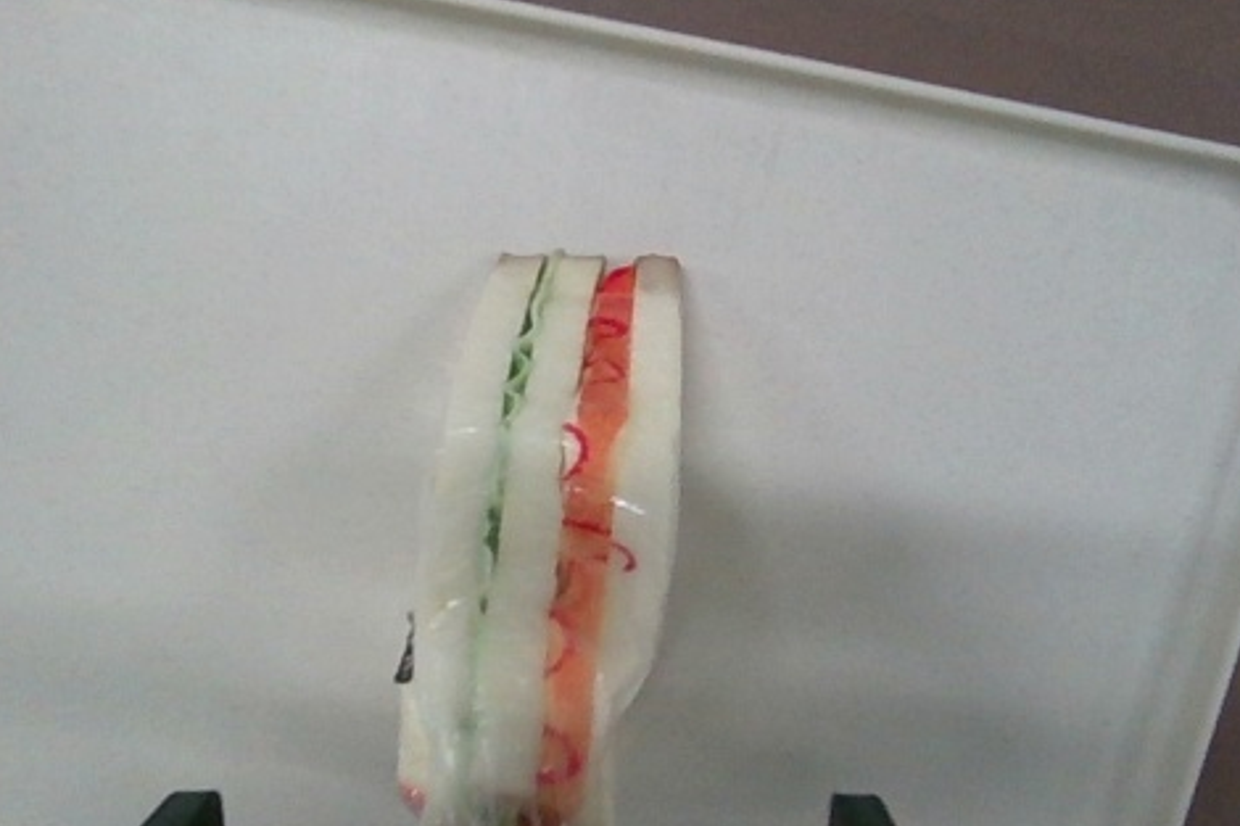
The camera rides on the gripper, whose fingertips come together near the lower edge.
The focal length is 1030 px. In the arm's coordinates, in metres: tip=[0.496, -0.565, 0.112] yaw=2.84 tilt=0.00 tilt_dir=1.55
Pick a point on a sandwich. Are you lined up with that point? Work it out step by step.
Sandwich: at (539, 597)
Spot straight below the gripper: (546, 725)
Gap right in the image ≈ -0.001 m
Gap up in the image ≈ 0.024 m
Image right, in the arm's axes = (cos(yaw), sin(yaw)) = (cos(2.84), sin(2.84)) = (-0.955, 0.297)
Image up, in the arm's axes = (-sin(yaw), cos(yaw)) = (-0.297, -0.955)
Move = gap right × image right + gap up × image up = -0.001 × (-0.955, 0.297) + 0.024 × (-0.297, -0.955) = (-0.006, -0.023) m
Goal = tip + move = (0.496, -0.565) + (-0.006, -0.023) = (0.490, -0.588) m
Length of the move = √((-0.006)² + (-0.023)²) = 0.024 m
Lined up (within 0.02 m)? 0.024 ≥ 0.02, so no
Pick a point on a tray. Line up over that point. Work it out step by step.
Tray: at (80, 365)
Spot straight below the gripper: (546, 725)
Gap right in the image ≈ -0.124 m
Gap up in the image ≈ 0.065 m
Image right, in the arm's axes = (cos(yaw), sin(yaw)) = (cos(2.84), sin(2.84)) = (-0.955, 0.297)
Image up, in the arm's axes = (-sin(yaw), cos(yaw)) = (-0.297, -0.955)
Move = gap right × image right + gap up × image up = -0.124 × (-0.955, 0.297) + 0.065 × (-0.297, -0.955) = (0.099, -0.099) m
Goal = tip + move = (0.496, -0.565) + (0.099, -0.099) = (0.595, -0.664) m
Length of the move = √(0.099² + (-0.099)²) = 0.140 m
Already lined up (within 0.02 m)? 0.140 ≥ 0.02, so no
